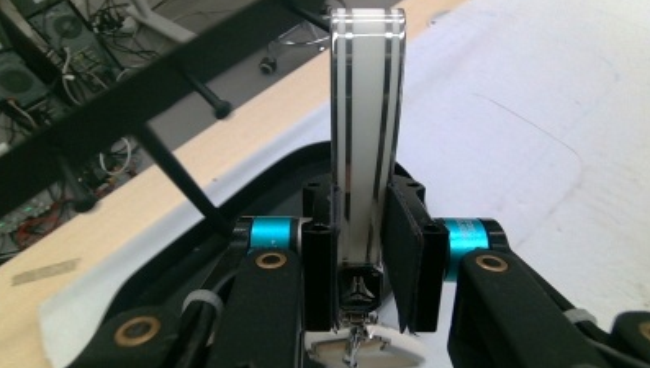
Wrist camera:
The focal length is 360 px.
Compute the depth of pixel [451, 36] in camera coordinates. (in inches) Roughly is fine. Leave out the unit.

17

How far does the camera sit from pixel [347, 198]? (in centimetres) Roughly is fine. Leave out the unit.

10

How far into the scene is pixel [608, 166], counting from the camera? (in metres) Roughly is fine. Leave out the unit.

0.32

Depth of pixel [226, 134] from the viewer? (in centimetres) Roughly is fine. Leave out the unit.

41

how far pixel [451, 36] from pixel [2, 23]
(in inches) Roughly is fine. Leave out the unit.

57

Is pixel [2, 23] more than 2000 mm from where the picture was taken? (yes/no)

no

